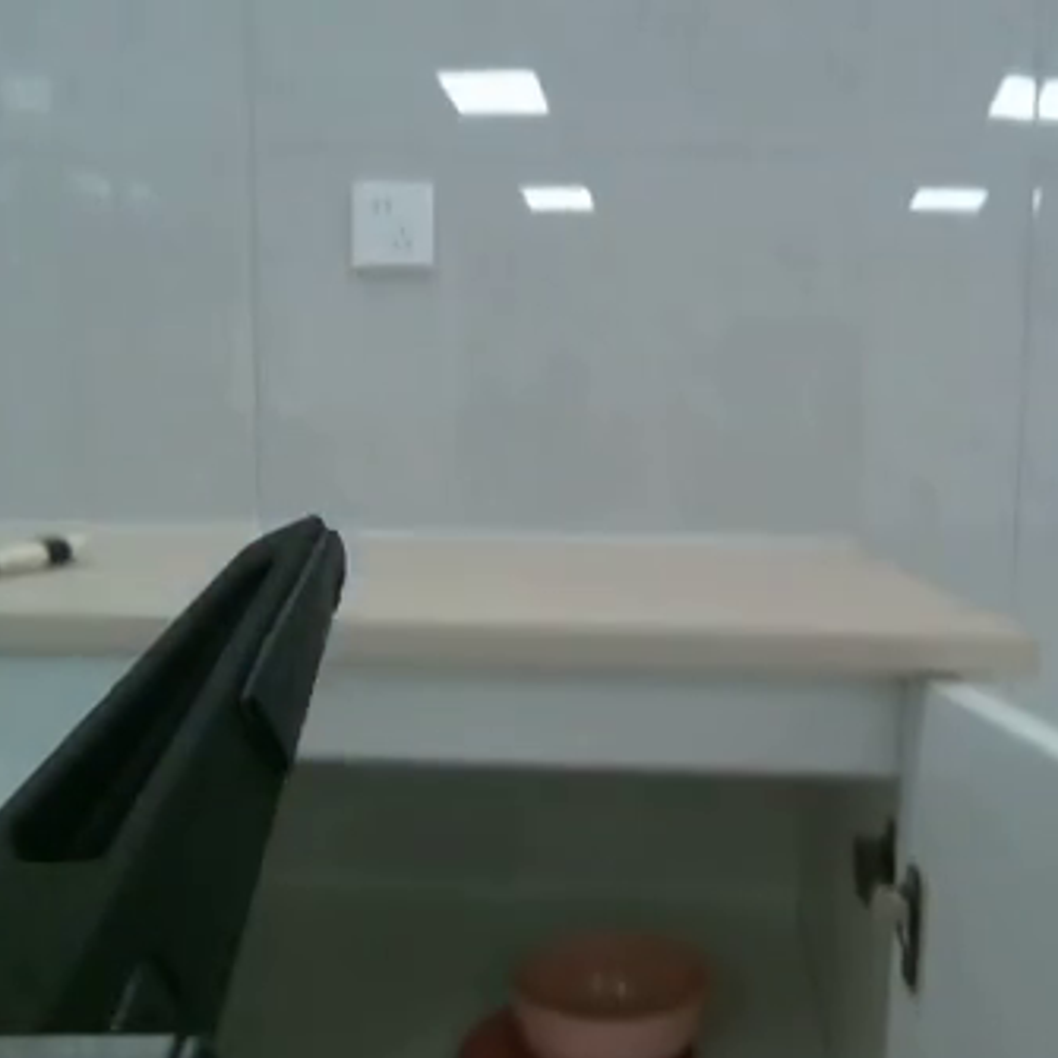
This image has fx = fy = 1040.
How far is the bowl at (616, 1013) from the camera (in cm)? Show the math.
True span ≈ 12.1 cm
Edge pixels: (516, 1013), (699, 1013)
Span in pixels = 699 − 516 = 183 px
Depth = focal length × true span / span in pixels = 1040 × 12.1 / 183 = 68.8 cm
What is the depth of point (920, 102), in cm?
101.1
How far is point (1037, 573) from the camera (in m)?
1.064
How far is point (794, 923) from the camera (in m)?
0.939
